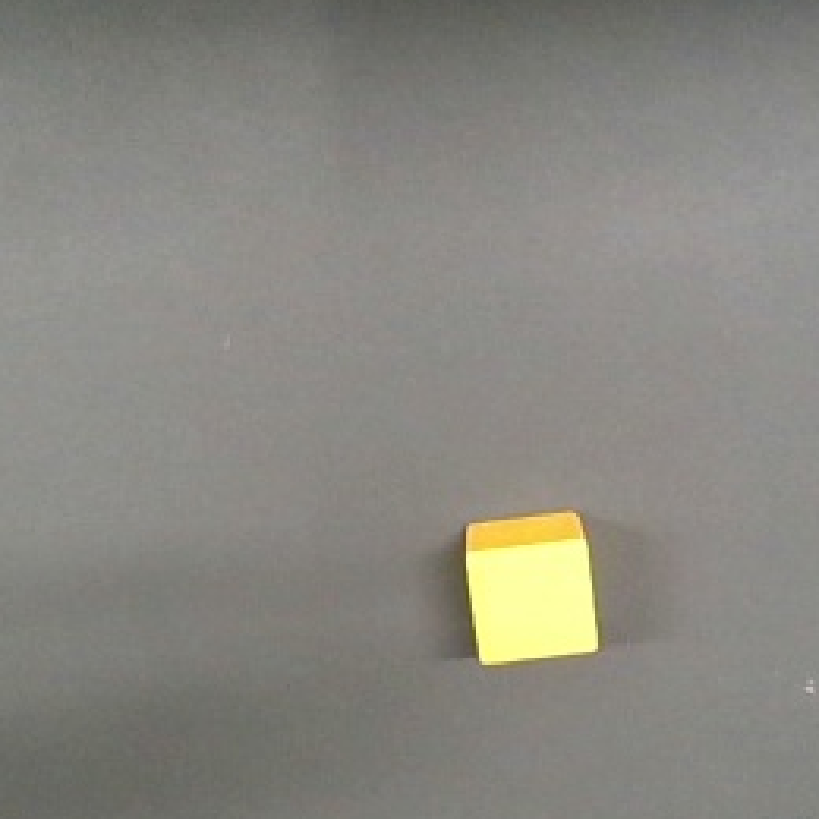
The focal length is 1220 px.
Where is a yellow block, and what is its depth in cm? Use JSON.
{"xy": [527, 559], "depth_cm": 50.2}
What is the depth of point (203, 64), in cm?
52.1
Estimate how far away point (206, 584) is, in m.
0.558
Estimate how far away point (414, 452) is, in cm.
54.7
